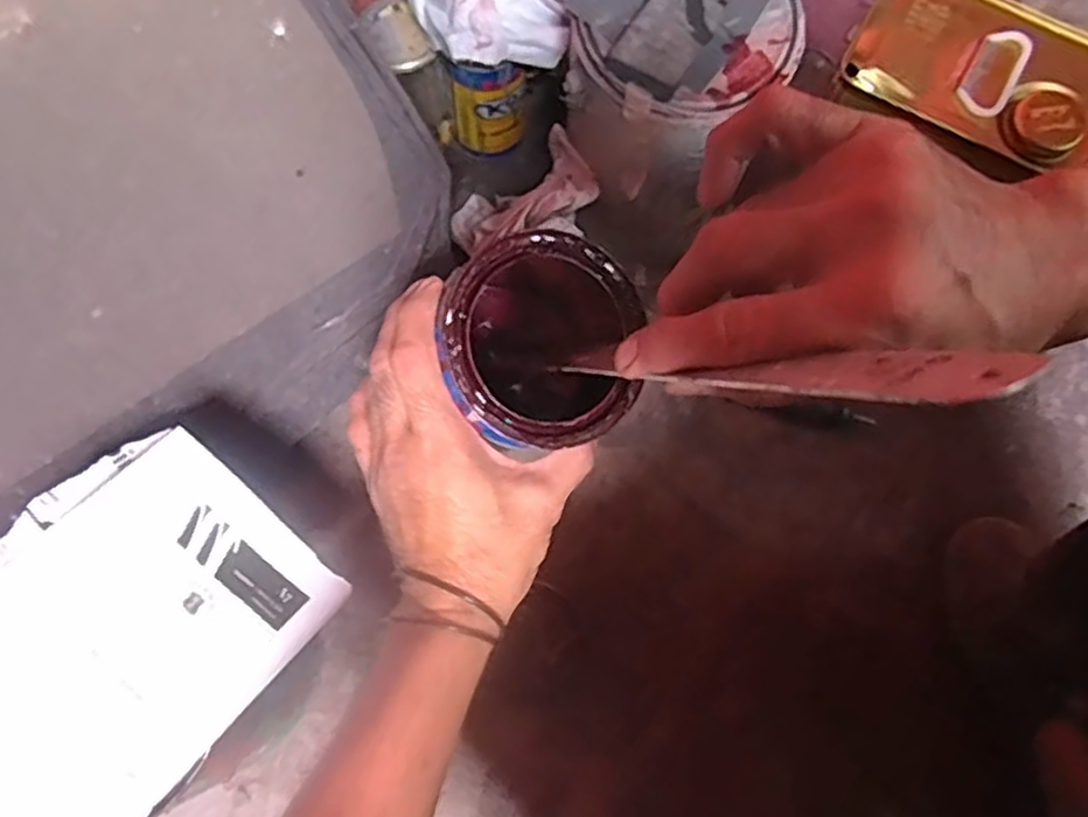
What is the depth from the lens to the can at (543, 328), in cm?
42.4
